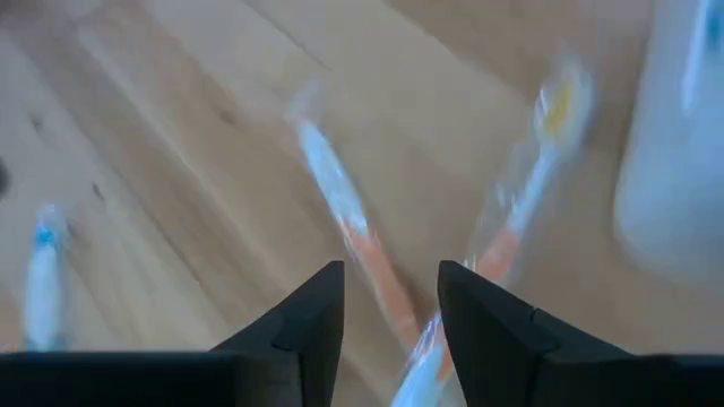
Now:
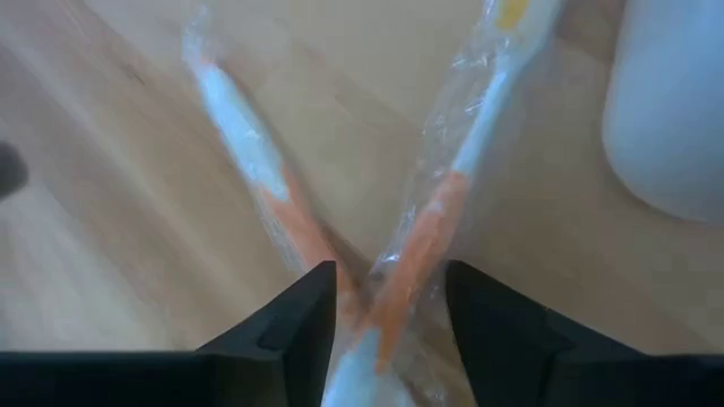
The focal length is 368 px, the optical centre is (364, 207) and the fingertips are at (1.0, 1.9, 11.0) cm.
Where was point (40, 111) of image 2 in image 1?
[134, 135]
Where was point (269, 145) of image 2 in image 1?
[351, 189]
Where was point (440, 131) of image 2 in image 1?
[500, 197]
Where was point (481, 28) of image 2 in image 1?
[533, 128]
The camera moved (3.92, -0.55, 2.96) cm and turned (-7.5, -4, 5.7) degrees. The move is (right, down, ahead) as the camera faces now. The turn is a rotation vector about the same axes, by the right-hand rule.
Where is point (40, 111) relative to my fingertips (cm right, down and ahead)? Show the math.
In image 1: (134, 135)
Lens distortion: small
Corrected for the turn = (134, 135) rotated by (7.5, 4, -5.7) degrees = (154, 110)
Disparity in x = 154 − 40 = 114 px
Pixels from centre = 154 − 364 = -210 px
Depth = (focal length × move right − pixels from centre × move ahead) ÷ disparity = (368 × 3.92 − (-210) × 2.96) ÷ 114 = (1442.56 − (-621.6)) ÷ 114 = 2064.16 ÷ 114 = 18.1 cm
Right of the camera ≈ -16.2 cm
Down from the camera ≈ -4.8 cm
From the fingertips = (right, down, depth) − fingertips = (-16.2, -4.8, 18.1) − (1.0, 1.9, 11.0) = (-17.2, -6.7, 7.1) cm
If I closed now, would that point be between the fingertips? no
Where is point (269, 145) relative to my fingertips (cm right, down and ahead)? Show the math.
In image 1: (351, 189)
Lens distortion: small
Corrected for the turn = (351, 189) rotated by (7.5, 4, -5.7) degrees = (373, 140)
Disparity in x = 373 − 269 = 104 px
Pixels from centre = 373 − 364 = 9 px
Depth = (focal length × move right − pixels from centre × move ahead) ÷ disparity = (368 × 3.92 − 9 × 2.96) ÷ 104 = (1442.56 − 26.64) ÷ 104 = 1415.92 ÷ 104 = 13.6 cm
Right of the camera = (x − centre x) × depth ÷ focal length = (269 − 364) × 13.6 ÷ 368 = -3.5 cm
Down from the camera = (y − centre y) × depth ÷ focal length = (145 − 207) × 13.6 ÷ 368 = -2.3 cm
From the fingertips = (right, down, depth) − fingertips = (-3.5, -2.3, 13.6) − (1.0, 1.9, 11.0) = (-4.5, -4.2, 2.6) cm
If I closed now, would that point be between the fingertips? no
